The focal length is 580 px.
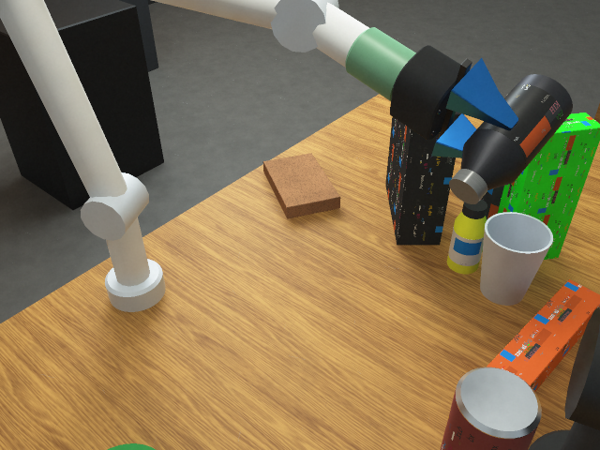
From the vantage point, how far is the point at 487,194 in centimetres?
81.4

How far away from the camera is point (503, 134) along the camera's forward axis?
488 mm

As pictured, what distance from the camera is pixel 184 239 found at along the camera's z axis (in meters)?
0.864

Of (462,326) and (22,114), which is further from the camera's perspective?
(22,114)

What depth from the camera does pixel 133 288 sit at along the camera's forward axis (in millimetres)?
734

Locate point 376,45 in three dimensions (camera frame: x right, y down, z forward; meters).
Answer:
(0.070, -0.165, 0.535)

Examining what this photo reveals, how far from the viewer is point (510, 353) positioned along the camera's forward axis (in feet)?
2.102

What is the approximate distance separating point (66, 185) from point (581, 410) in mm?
1805

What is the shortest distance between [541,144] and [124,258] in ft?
1.585

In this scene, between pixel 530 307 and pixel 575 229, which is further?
pixel 575 229

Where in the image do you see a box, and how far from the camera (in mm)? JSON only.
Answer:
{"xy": [301, 186], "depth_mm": 932}

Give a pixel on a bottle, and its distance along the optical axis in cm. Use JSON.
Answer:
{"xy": [468, 238], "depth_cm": 76.2}

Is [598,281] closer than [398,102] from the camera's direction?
No

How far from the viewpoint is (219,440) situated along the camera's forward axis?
60.6 cm

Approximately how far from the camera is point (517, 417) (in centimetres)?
49.9

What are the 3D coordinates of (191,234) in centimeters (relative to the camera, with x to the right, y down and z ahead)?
(-16.3, 1.5, 87.3)

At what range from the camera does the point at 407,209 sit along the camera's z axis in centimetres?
80.8

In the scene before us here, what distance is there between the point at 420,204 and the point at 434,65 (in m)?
0.320

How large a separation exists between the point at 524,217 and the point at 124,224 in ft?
1.613
